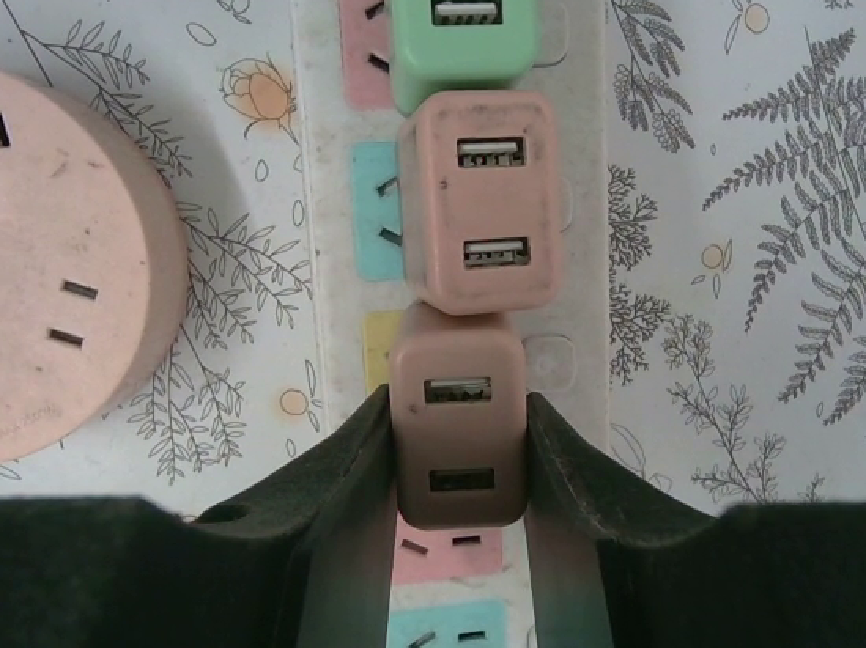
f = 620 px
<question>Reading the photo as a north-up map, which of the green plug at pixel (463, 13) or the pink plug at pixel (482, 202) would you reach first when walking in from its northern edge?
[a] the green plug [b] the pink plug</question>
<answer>[a] the green plug</answer>
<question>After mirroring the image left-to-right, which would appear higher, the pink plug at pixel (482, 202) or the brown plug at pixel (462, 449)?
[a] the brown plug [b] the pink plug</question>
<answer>[b] the pink plug</answer>
